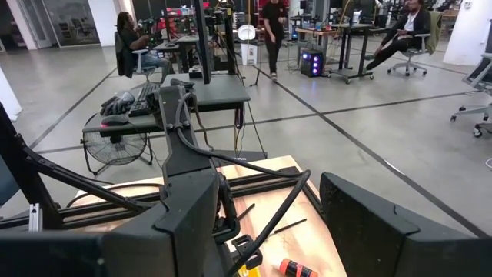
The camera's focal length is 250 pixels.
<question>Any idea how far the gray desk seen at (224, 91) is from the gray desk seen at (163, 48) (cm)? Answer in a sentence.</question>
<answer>The distance separating the gray desk seen at (224, 91) and the gray desk seen at (163, 48) is roughly 265.1 cm.</answer>
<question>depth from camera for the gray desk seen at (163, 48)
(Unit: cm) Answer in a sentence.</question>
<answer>The z-distance from the camera to the gray desk seen at (163, 48) is 348.1 cm.</answer>
